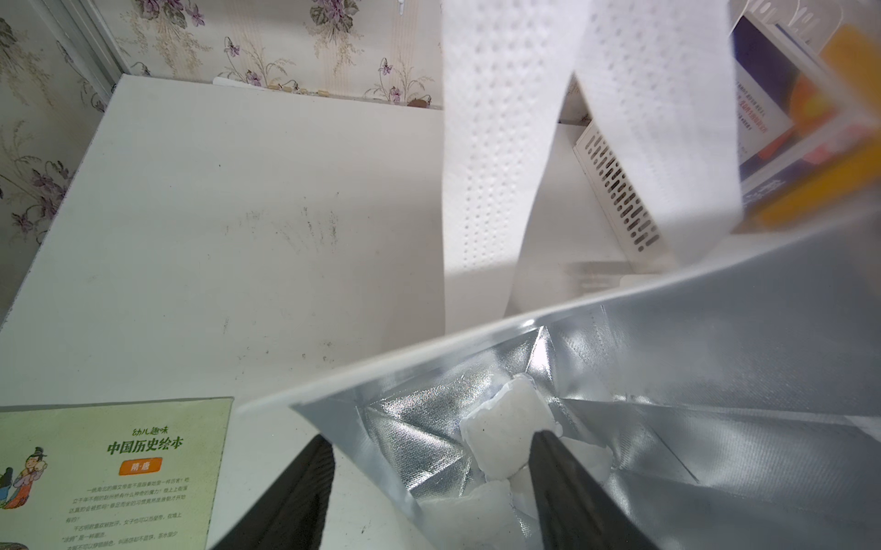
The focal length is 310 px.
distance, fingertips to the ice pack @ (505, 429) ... 25.2cm
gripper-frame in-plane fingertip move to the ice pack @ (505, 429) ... right 7.2cm, down 18.9cm
